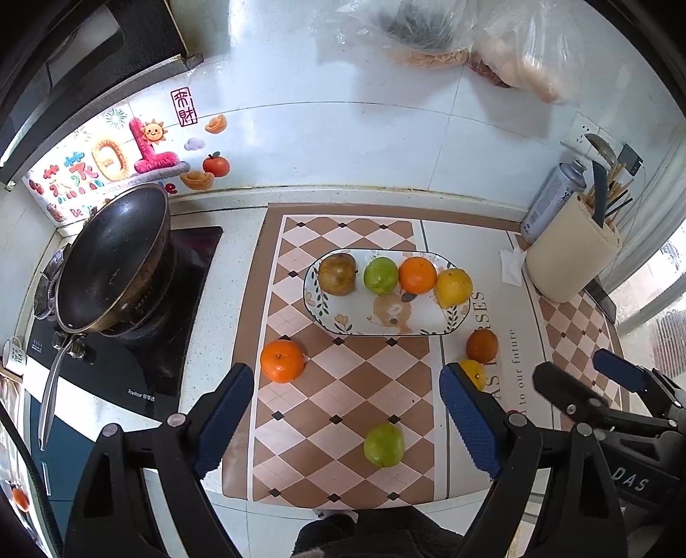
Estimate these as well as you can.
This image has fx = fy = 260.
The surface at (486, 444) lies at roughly 67 mm from the camera.
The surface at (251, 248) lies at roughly 486 mm from the camera.
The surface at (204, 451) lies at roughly 64 mm from the camera.
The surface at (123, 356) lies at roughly 356 mm from the camera.
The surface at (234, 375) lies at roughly 99 mm from the camera.
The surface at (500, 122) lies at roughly 346 mm from the camera.
